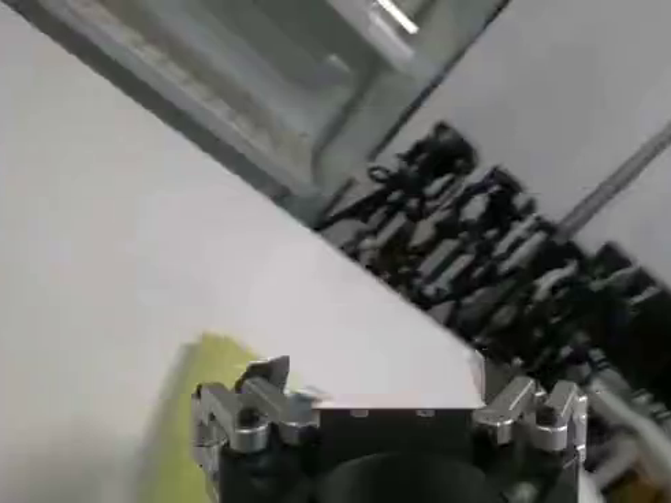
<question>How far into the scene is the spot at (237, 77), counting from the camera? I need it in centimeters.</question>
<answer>127.9 cm.</answer>
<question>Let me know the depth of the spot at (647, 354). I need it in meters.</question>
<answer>1.569 m.</answer>
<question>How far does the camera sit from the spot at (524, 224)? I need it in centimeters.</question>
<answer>159.1 cm.</answer>
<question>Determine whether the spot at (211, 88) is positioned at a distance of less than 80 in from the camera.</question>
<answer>Yep.</answer>
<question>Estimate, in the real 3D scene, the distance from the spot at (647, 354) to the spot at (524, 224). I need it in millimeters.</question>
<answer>654 mm.</answer>
